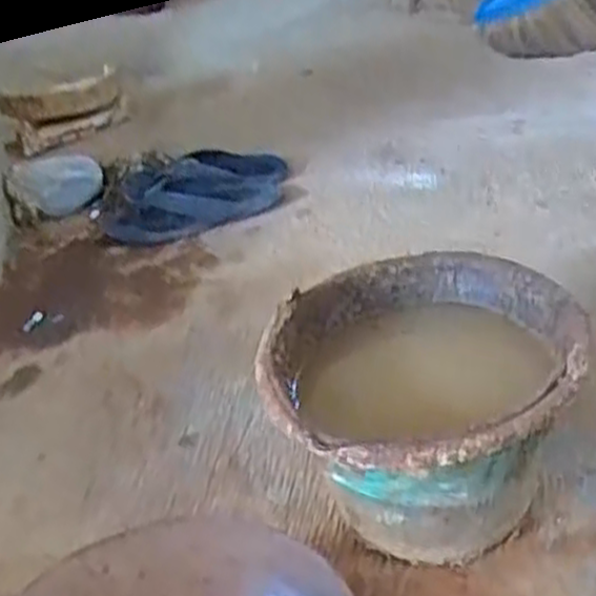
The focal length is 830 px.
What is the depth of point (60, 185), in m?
1.34
